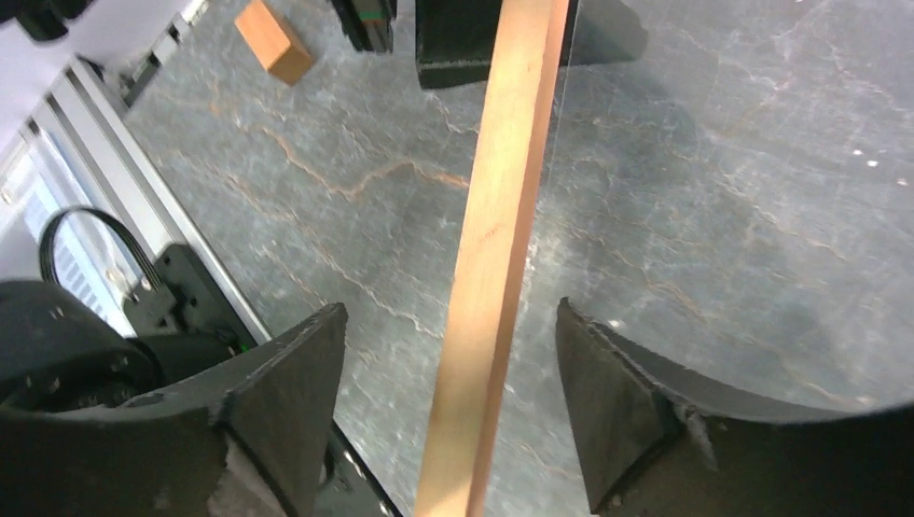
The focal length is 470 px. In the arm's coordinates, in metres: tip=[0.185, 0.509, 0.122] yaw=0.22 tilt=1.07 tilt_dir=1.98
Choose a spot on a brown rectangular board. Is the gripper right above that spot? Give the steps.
Brown rectangular board: at (465, 476)
Spot straight below the gripper: (517, 319)
Gap right in the picture ≈ 0.011 m, after correcting for the viewing angle (in raw pixels, the point is left of the landing spot)
Gap up in the picture ≈ -0.044 m
Picture right, in the arm's axes = (cos(yaw), sin(yaw)) = (cos(0.22), sin(0.22)) = (0.976, 0.218)
Picture up, in the arm's axes = (-sin(yaw), cos(yaw)) = (-0.218, 0.976)
Move = gap right × picture right + gap up × picture up = 0.011 × (0.976, 0.218) + (-0.044) × (-0.218, 0.976) = (0.020, -0.041) m
Goal = tip + move = (0.185, 0.509) + (0.020, -0.041) = (0.205, 0.468) m
Distance to move = √(0.020² + (-0.041)²) = 0.046 m
Lined up (within 0.02 m)? 0.046 ≥ 0.02, so no
